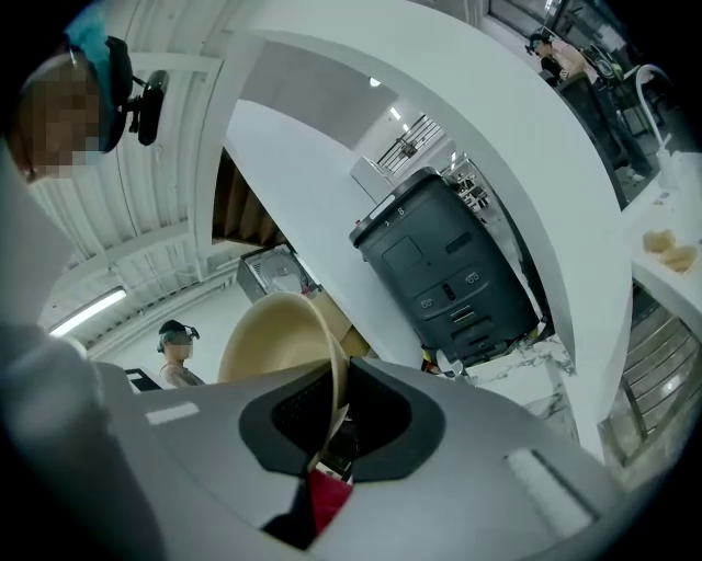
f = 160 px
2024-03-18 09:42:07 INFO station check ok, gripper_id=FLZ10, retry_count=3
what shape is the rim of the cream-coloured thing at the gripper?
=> round and curved
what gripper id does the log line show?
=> FLZ10
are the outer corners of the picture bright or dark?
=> the corners are dark, fading to black around the round fisheye view.
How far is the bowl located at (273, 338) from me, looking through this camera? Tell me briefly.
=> 0.13 metres, roughly.
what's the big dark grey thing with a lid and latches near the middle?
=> it looks like a large plastic storage bin or tote.
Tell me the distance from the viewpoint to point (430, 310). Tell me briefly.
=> Point (430, 310) sits about 0.73 metres away.
